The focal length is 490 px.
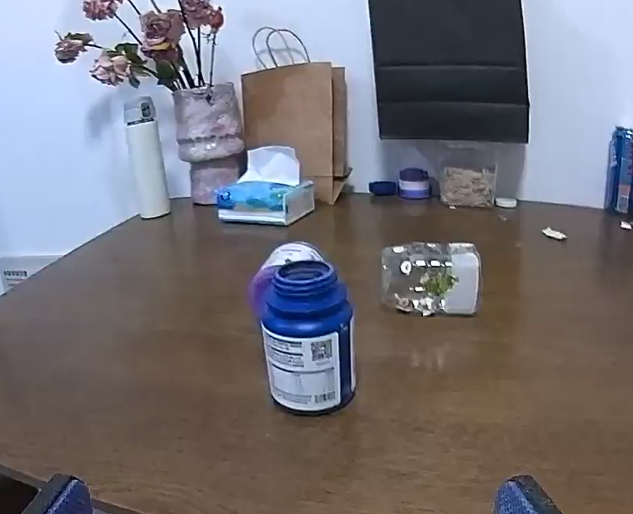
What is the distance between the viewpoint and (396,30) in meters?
0.729

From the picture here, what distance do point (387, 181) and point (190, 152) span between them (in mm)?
380

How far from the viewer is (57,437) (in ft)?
1.009

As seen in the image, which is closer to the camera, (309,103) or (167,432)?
(167,432)

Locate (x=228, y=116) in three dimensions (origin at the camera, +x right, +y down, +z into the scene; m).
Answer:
(-0.164, -0.273, 0.896)

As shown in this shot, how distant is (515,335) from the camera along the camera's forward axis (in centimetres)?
40.7

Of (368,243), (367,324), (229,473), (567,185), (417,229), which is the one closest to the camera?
(229,473)

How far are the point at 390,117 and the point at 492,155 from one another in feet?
0.600

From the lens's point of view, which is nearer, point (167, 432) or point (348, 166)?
point (167, 432)

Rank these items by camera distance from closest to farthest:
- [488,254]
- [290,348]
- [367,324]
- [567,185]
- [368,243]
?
[290,348] → [367,324] → [488,254] → [368,243] → [567,185]

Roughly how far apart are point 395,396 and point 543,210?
0.610 meters

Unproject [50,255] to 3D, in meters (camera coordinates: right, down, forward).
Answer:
(-0.770, -0.029, 1.264)

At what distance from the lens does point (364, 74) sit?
874 mm

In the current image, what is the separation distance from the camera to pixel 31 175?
1180 millimetres

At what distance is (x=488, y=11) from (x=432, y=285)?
50.2cm

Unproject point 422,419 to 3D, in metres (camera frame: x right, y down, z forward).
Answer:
(0.073, 0.109, 0.312)

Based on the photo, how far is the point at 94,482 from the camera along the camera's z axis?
0.266 meters

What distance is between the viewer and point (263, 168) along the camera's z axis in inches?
31.92

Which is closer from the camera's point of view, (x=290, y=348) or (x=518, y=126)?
(x=290, y=348)

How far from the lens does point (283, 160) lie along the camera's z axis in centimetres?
78.7

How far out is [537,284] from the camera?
511mm

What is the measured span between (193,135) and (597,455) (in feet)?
2.734

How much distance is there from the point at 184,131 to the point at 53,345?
0.556 m
